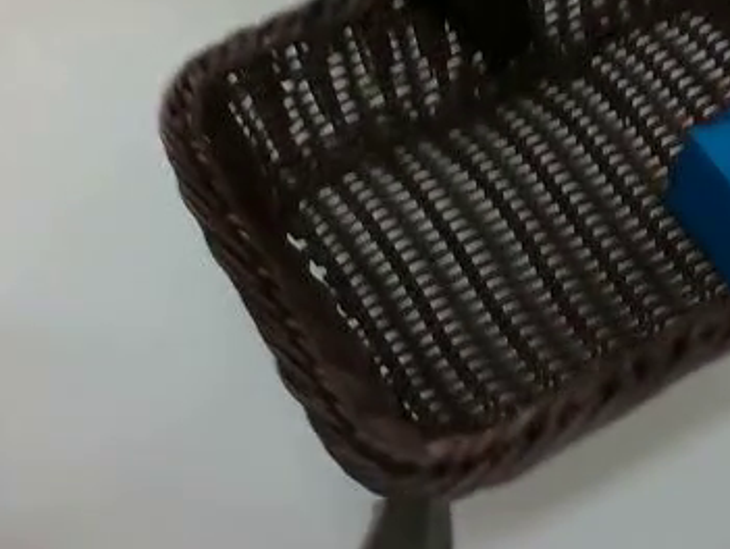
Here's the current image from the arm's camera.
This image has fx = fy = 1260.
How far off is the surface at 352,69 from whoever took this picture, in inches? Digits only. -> 23.1
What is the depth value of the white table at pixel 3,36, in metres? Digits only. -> 0.689
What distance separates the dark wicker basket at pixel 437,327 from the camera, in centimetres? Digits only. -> 56.7
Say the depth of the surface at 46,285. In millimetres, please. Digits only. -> 596
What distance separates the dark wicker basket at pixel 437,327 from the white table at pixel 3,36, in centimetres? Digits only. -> 29.9
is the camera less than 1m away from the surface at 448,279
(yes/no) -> yes
